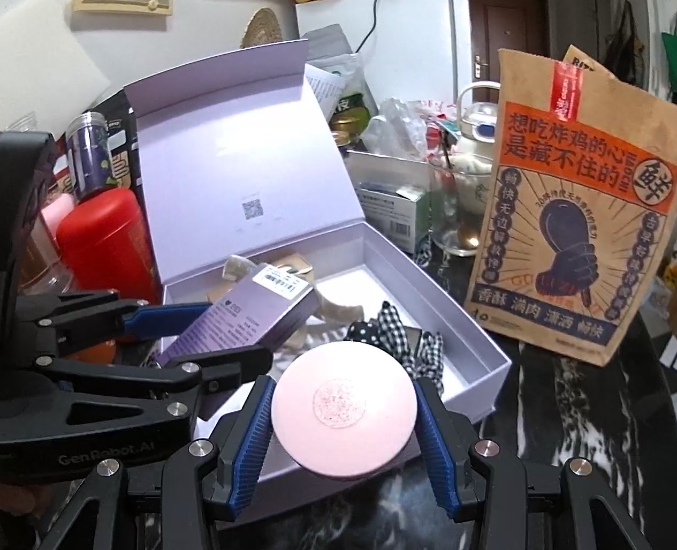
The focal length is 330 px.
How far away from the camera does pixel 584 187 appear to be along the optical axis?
174 millimetres

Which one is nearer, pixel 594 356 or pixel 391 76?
pixel 594 356

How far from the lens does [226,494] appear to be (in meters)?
0.061

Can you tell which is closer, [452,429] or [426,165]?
[452,429]

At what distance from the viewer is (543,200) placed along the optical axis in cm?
19.9

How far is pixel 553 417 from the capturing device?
0.200m

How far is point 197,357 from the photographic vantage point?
0.413 feet

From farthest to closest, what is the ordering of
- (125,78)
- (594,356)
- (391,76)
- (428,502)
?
(391,76)
(125,78)
(594,356)
(428,502)

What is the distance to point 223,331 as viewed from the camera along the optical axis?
16.5 cm

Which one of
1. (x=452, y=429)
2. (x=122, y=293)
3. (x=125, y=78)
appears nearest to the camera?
(x=452, y=429)

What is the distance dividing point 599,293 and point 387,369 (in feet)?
0.688

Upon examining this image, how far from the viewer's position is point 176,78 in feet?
0.993

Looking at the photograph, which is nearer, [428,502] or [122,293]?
[428,502]

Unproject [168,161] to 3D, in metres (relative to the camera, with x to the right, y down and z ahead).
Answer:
(-0.190, -0.130, 0.320)

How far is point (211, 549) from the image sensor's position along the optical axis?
44 millimetres

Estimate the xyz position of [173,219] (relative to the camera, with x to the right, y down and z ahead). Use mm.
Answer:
(-172, -59, 311)

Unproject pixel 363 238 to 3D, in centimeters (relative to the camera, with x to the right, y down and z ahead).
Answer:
(2.8, -4.0, 36.3)

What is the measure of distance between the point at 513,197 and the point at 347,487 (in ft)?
0.762

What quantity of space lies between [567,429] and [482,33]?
386.8 cm

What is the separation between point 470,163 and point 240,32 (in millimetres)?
740

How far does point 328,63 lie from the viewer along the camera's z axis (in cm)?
49.1

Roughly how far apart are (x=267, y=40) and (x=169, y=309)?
0.669 metres

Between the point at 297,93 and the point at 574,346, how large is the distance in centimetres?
41.0
